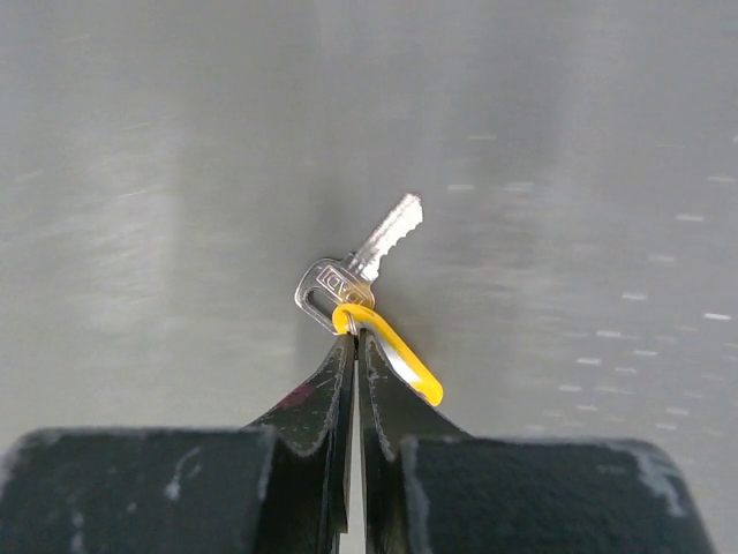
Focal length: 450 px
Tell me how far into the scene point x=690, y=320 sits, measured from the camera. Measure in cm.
It's about 15.7 centimetres away.
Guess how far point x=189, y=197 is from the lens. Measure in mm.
I'd estimate 146 millimetres.
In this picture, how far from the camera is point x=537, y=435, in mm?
That's 169 millimetres.
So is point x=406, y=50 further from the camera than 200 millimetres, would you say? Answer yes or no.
No.
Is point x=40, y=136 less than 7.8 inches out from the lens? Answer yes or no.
Yes.
